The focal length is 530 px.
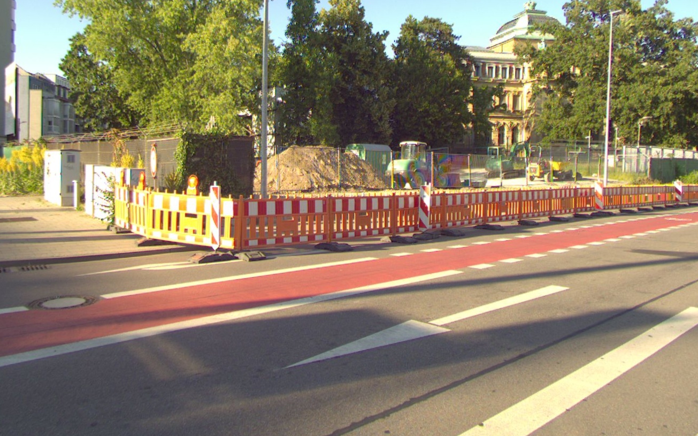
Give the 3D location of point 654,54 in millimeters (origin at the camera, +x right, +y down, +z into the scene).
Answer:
(36040, -18906, 66451)

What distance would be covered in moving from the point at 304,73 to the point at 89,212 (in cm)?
3457

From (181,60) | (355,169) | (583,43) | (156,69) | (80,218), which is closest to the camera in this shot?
(80,218)

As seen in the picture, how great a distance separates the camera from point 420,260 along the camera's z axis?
9452 millimetres

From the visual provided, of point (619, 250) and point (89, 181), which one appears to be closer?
point (619, 250)

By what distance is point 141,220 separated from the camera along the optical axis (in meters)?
10.7

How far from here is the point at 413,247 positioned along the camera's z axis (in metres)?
11.3

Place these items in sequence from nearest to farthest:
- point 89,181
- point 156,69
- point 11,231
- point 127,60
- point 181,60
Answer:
point 11,231, point 89,181, point 181,60, point 156,69, point 127,60

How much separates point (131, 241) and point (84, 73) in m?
40.3

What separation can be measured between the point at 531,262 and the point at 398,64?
48848 mm

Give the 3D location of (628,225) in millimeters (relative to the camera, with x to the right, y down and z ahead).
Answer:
(8093, 159, 16663)

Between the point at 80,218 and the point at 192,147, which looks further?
the point at 192,147

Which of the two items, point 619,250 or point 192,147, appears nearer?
point 619,250

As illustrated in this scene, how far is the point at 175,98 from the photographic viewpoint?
37996mm

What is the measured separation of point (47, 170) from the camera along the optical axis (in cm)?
1805

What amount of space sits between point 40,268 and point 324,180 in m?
16.5

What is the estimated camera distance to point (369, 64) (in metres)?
50.8

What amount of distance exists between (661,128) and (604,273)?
211 feet

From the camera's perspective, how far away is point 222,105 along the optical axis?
3699 centimetres

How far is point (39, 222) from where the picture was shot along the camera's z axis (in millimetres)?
12459

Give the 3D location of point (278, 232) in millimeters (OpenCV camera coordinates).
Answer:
(-1676, 325, 12566)

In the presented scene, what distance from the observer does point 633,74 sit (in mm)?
64926

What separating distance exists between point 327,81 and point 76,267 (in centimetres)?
3934
